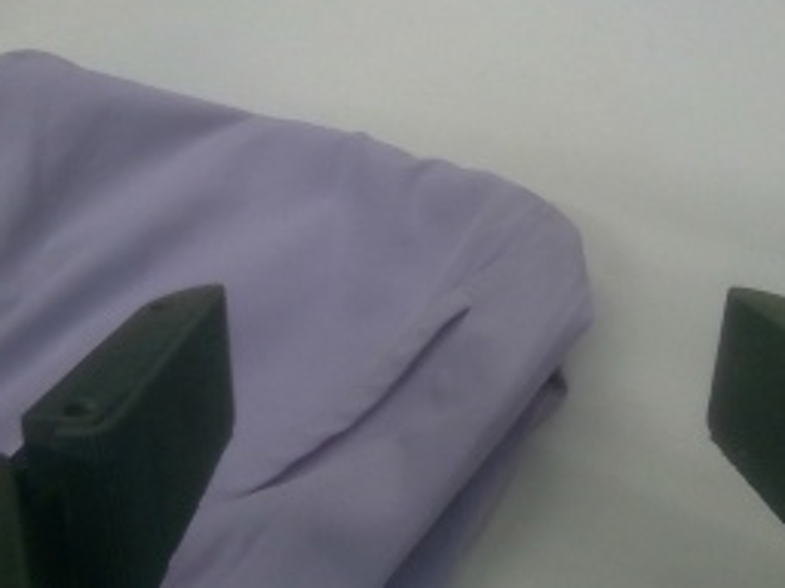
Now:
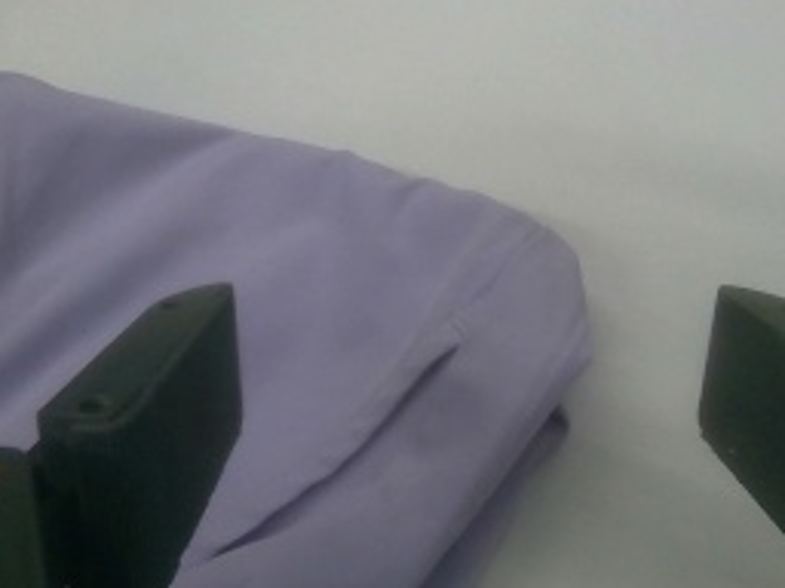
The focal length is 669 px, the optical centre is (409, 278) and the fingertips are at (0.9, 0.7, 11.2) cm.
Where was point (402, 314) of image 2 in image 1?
[411, 284]
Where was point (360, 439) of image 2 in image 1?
[377, 395]
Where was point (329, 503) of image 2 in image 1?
[346, 454]
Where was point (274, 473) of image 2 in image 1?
[293, 427]
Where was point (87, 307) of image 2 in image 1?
[110, 274]
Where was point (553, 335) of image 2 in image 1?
[556, 300]
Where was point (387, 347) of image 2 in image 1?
[399, 313]
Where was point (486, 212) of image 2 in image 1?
[493, 190]
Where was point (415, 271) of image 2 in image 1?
[424, 244]
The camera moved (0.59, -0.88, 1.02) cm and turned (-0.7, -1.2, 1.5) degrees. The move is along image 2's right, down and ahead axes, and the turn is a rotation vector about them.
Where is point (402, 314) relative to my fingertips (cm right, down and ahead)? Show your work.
Match in image 1: (411, 284)
Lens distortion: small
Corrected for the turn = (411, 284) rotated by (0.7, 1.2, -1.5) degrees = (425, 276)
Shift in y = 276 − 314 = -38 px
Pixels from centre = 276 − 278 = -2 px
Depth = (focal length × move down − pixels from centre × move ahead) / shift = (669 × (-0.88) − (-2) × 1.02) / (-38) = (-588.72 − (-2.04)) / (-38) = -586.68 / (-38) = 15.4 cm
Right of the camera = (x − centre x) × depth / focal length = (402 − 409) × 15.4 / 669 = -0.2 cm
Down from the camera = (y − centre y) × depth / focal length = (314 − 278) × 15.4 / 669 = 0.8 cm
Offset = (right, down, depth) − fingertips = (-0.2, 0.8, 15.4) − (0.9, 0.7, 11.2) = (-1.1, 0.1, 4.2) cm
Would the fingertips close on that exact spot? no
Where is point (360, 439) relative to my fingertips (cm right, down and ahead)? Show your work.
Match in image 1: (377, 395)
Lens distortion: small
Corrected for the turn = (377, 395) rotated by (0.7, 1.2, -1.5) degrees = (394, 387)
Shift in y = 387 − 439 = -52 px
Pixels from centre = 387 − 278 = 109 px
Depth = (focal length × move down − pixels from centre × move ahead) / shift = (669 × (-0.88) − 109 × 1.02) / (-52) = (-588.72 − 111.18) / (-52) = -699.9 / (-52) = 13.5 cm
Right of the camera = (x − centre x) × depth / focal length = (360 − 409) × 13.5 / 669 = -1.0 cm
Down from the camera = (y − centre y) × depth / focal length = (439 − 278) × 13.5 / 669 = 3.2 cm
Offset = (right, down, depth) − fingertips = (-1.0, 3.2, 13.5) − (0.9, 0.7, 11.2) = (-1.9, 2.5, 2.3) cm
Would the fingertips close on that exact spot? no
